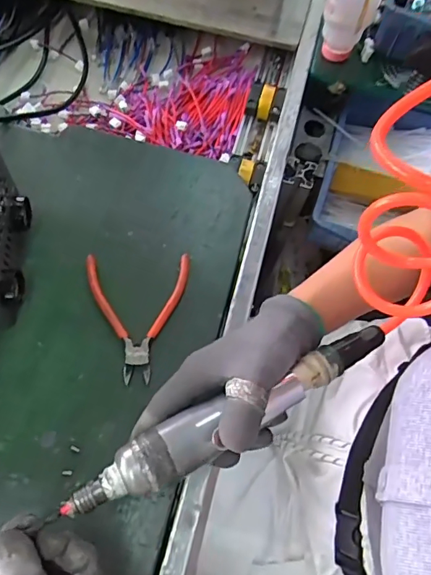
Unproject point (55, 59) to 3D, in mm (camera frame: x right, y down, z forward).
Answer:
(-257, -366, 733)

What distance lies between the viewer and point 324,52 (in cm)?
65.7

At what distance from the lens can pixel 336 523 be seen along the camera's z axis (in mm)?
476

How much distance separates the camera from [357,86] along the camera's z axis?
649 mm

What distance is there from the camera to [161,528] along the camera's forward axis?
43.2 cm

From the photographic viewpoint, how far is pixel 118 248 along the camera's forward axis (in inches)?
20.89

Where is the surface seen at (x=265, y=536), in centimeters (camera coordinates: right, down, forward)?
(5.3, 26.9, 51.9)

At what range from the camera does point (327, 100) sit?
0.66 meters

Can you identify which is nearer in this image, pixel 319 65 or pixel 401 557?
pixel 401 557

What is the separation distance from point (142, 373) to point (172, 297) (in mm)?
85

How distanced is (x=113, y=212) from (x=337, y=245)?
0.31 meters

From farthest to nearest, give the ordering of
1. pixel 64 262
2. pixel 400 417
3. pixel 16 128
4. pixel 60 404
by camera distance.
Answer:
pixel 16 128, pixel 64 262, pixel 60 404, pixel 400 417

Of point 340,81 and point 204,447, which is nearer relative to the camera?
point 204,447

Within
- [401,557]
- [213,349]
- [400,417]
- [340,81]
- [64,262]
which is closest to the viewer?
[401,557]

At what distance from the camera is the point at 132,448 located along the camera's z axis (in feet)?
1.09

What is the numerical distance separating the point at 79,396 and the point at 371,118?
55.8cm

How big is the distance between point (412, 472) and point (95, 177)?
441 millimetres

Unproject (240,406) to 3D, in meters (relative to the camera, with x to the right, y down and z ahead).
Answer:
(0.016, 0.079, 0.317)

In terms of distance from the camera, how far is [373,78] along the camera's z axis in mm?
680

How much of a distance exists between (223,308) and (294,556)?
26.9 cm

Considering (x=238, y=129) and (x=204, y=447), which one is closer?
(x=204, y=447)

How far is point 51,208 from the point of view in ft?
1.76

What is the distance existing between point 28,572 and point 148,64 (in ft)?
2.27
